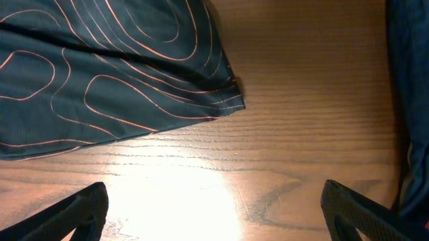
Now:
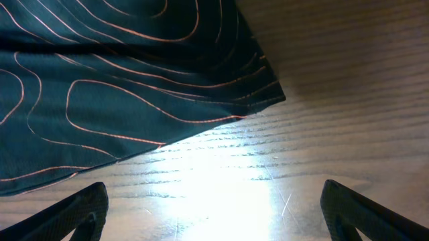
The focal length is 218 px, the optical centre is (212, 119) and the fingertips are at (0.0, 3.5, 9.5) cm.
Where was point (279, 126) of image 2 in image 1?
[240, 130]
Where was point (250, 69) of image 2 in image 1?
[225, 86]
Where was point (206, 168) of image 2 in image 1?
[183, 156]
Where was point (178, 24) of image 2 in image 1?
[181, 50]
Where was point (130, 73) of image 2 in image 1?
[142, 75]
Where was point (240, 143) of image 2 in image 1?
[211, 139]
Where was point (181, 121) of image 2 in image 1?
[171, 115]
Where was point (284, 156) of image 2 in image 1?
[242, 153]
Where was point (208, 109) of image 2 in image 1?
[192, 109]
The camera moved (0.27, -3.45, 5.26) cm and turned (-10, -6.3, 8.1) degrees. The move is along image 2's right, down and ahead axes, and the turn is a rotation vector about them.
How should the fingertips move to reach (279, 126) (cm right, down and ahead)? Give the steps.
In image 1: (240, 130)
Lens distortion: small
With the camera's turn undone = (240, 130) rotated by (10, 6.3, -8.1) degrees = (264, 86)
Disparity in y = 86 − 126 = -40 px
Pixels from centre = 86 − 119 = -33 px
Depth = (focal length × move down − pixels from centre × move ahead) ÷ disparity = (218 × (-3.45) − (-33) × 5.26) ÷ (-40) = (-752.1 − (-173.58)) ÷ (-40) = -578.52 ÷ (-40) = 14.5 cm
Right of the camera = (x − centre x) × depth ÷ focal length = (279 − 212) × 14.5 ÷ 218 = 4.5 cm
Down from the camera = (y − centre y) × depth ÷ focal length = (126 − 119) × 14.5 ÷ 218 = 0.5 cm
From the fingertips = (right, down, depth) − fingertips = (4.5, 0.5, 14.5) − (0.0, 3.5, 9.5) = (4.5, -3.0, 5.0) cm
Is that point where the fingertips would close? no
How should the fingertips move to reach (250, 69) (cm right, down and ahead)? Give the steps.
In image 1: (225, 86)
Lens distortion: small
With the camera's turn undone = (225, 86) rotated by (10, 6.3, -8.1) degrees = (243, 42)
Disparity in y = 42 − 69 = -27 px
Pixels from centre = 42 − 119 = -77 px
Depth = (focal length × move down − pixels from centre × move ahead) ÷ disparity = (218 × (-3.45) − (-77) × 5.26) ÷ (-27) = (-752.1 − (-405.02)) ÷ (-27) = -347.08 ÷ (-27) = 12.9 cm
Right of the camera = (x − centre x) × depth ÷ focal length = (250 − 212) × 12.9 ÷ 218 = 2.2 cm
Down from the camera = (y − centre y) × depth ÷ focal length = (69 − 119) × 12.9 ÷ 218 = -3.0 cm
From the fingertips = (right, down, depth) − fingertips = (2.2, -3.0, 12.9) − (0.0, 3.5, 9.5) = (2.2, -6.5, 3.4) cm
Is that point where the fingertips would close? no
